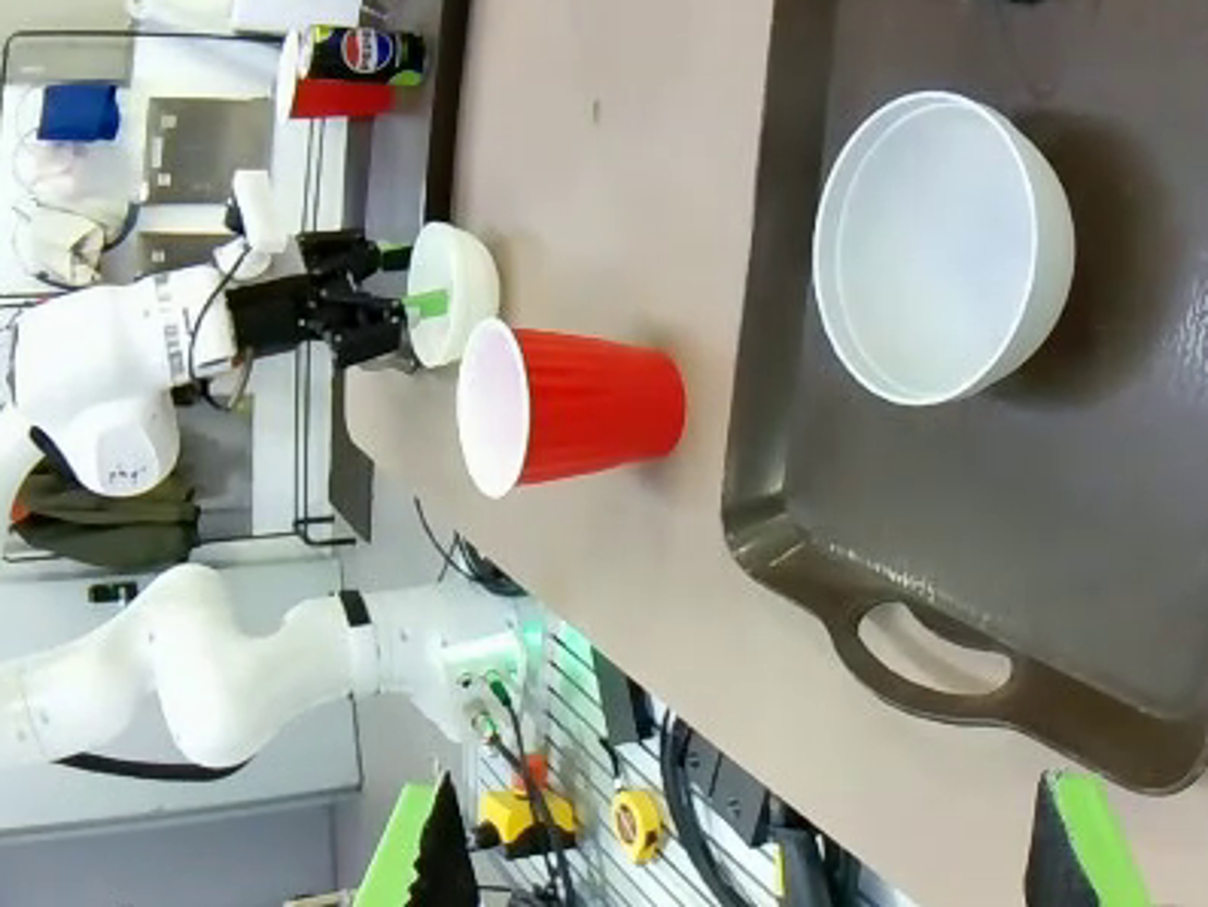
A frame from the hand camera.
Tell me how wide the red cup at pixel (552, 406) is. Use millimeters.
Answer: Maybe 76 mm.
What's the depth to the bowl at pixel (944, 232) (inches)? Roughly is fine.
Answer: Its depth is about 17 in.
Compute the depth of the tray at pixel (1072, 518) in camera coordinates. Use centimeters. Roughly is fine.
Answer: 40 cm.
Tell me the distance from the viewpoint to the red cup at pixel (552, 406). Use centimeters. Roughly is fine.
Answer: Its depth is about 57 cm.
